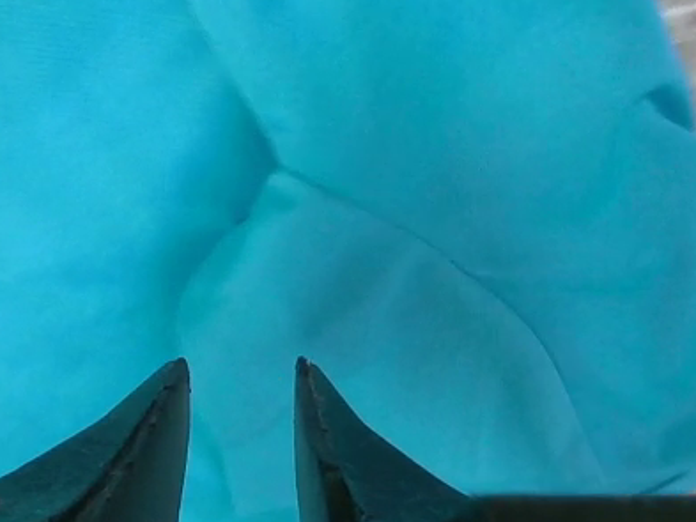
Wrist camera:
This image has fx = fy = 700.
Question: Distance of the teal cloth at pixel (356, 315) from the gripper fingertips? Measure in millimeters.
Answer: 75 mm.

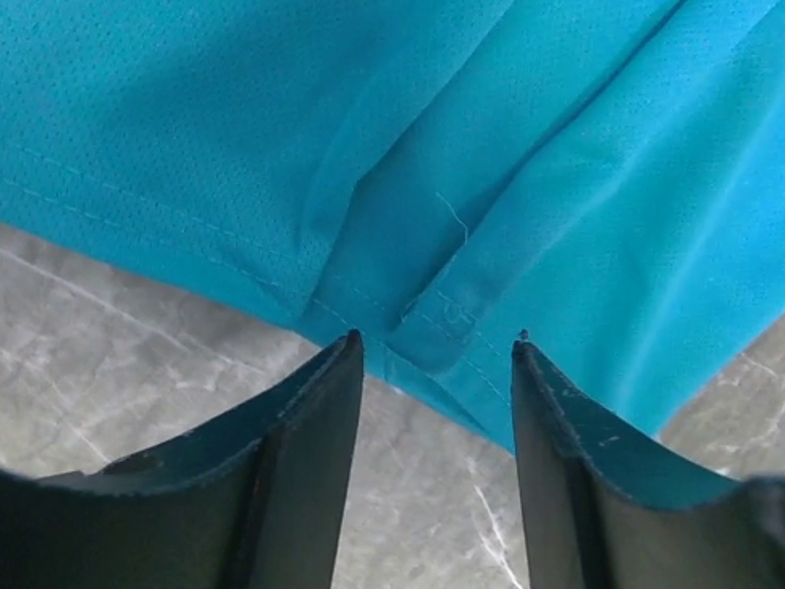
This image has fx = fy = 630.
Question: Distance of the teal cloth at pixel (478, 96) from the gripper fingertips? Measure in millimeters.
Answer: 60 mm.

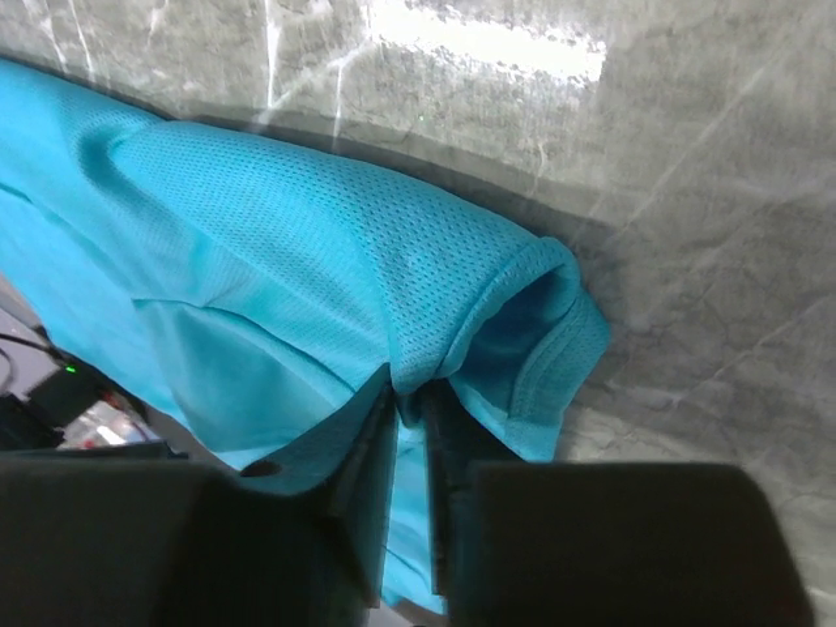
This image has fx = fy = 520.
Question: Distance of the teal t-shirt at pixel (299, 237) from the gripper fingertips? Measure in millimeters.
Answer: 50 mm.

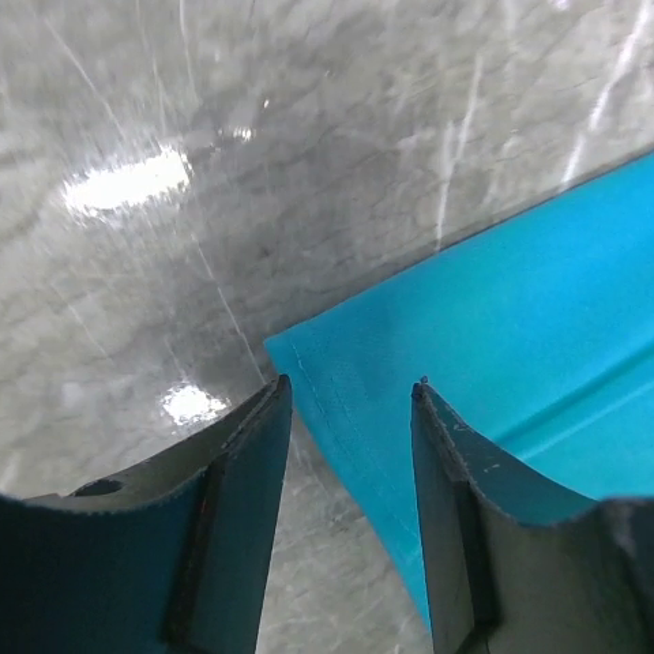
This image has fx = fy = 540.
Question: Distance of the teal t-shirt at pixel (619, 300) from the gripper fingertips? Measure in millimeters.
Answer: 122 mm.

